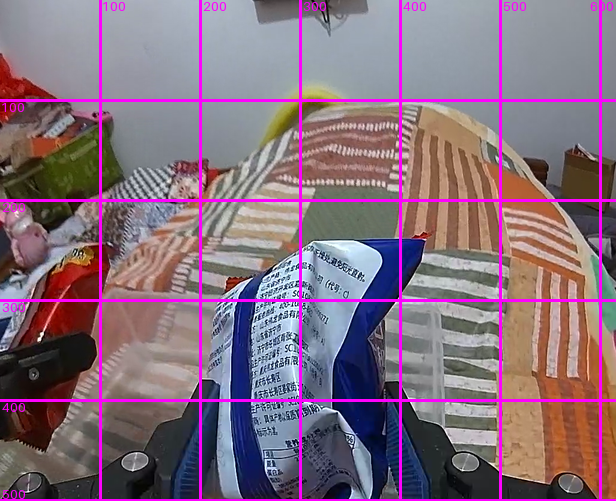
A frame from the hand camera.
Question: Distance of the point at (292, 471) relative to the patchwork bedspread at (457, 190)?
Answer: 42.5 cm.

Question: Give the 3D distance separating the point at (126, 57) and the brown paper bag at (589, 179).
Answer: 195.8 cm.

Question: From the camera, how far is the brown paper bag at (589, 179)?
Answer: 103.2 cm.

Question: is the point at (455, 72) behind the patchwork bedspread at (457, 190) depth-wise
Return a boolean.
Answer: True

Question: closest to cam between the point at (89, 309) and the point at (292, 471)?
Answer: The point at (292, 471).

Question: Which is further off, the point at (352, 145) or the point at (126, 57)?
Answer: The point at (126, 57).

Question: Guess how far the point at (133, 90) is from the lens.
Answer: 150.0 cm.

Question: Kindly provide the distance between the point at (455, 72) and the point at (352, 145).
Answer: 103.0 cm.

